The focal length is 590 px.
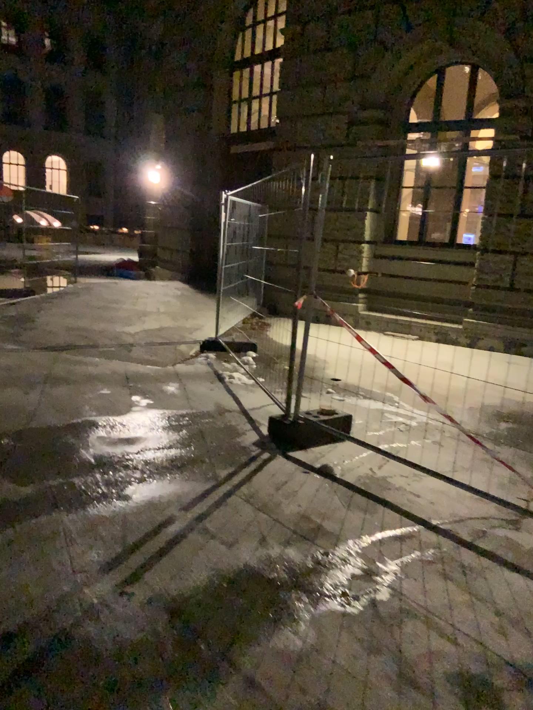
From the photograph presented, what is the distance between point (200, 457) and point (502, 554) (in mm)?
1822

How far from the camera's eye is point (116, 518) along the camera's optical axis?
2.83m

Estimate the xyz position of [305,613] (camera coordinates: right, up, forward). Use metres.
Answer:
(0.15, -1.01, 2.24)

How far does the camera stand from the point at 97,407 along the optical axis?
14.9 feet

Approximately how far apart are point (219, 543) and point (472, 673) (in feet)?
3.83

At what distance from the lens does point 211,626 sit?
2121 millimetres

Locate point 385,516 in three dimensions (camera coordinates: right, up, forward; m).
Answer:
(0.64, -0.90, 3.14)

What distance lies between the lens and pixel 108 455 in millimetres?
3635

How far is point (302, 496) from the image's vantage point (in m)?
3.30

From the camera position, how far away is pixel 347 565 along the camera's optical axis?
103 inches

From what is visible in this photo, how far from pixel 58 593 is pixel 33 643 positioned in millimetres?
273

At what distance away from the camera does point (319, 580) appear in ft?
8.12

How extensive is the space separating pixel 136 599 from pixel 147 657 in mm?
312

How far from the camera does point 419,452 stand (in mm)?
4141

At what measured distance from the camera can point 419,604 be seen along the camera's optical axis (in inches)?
92.7

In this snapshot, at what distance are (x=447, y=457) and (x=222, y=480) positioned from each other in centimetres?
166

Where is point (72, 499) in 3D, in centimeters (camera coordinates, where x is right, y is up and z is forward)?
(-98, -77, 300)
